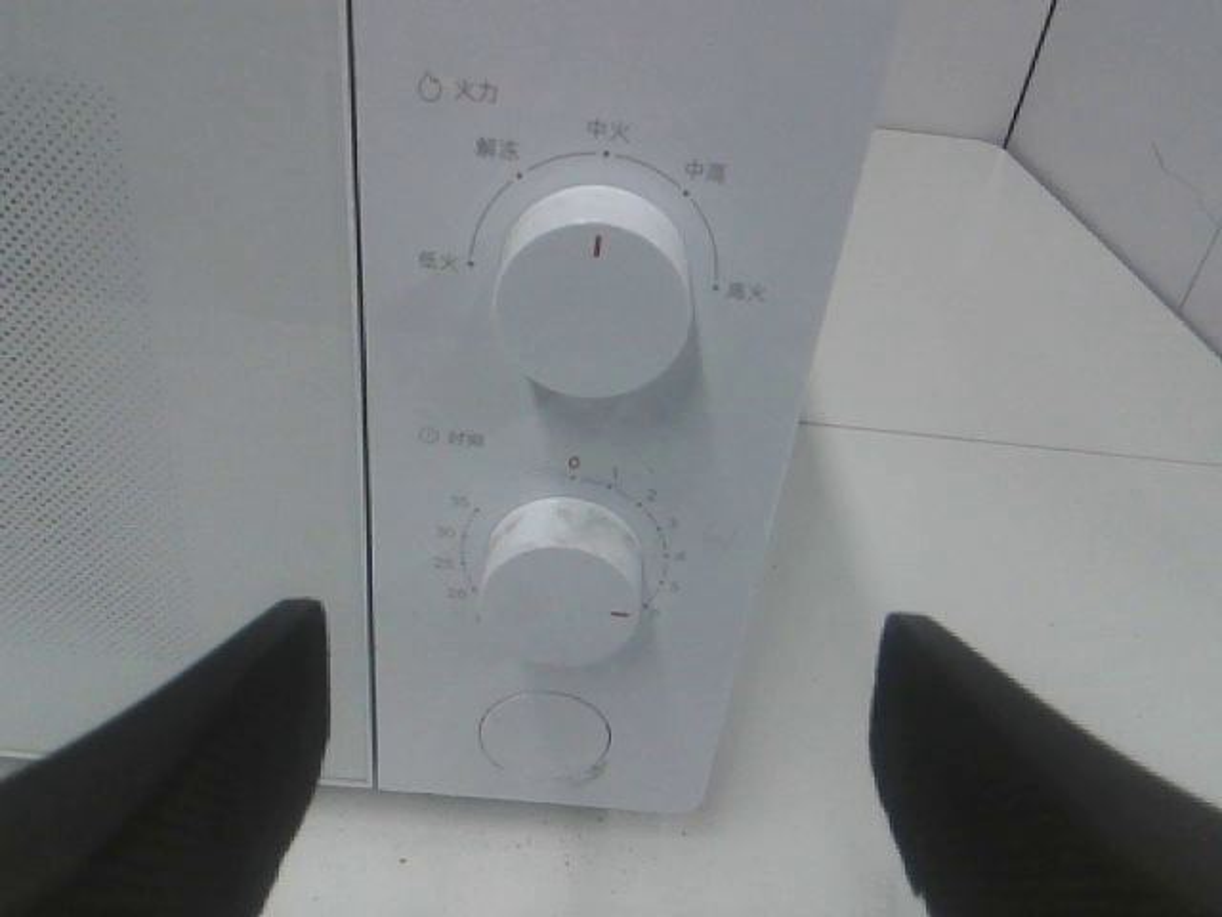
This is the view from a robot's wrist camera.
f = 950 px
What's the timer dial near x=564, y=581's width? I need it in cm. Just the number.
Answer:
3.5
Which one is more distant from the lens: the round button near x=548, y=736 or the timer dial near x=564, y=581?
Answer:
round button
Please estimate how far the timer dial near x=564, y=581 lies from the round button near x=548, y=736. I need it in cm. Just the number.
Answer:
7.1
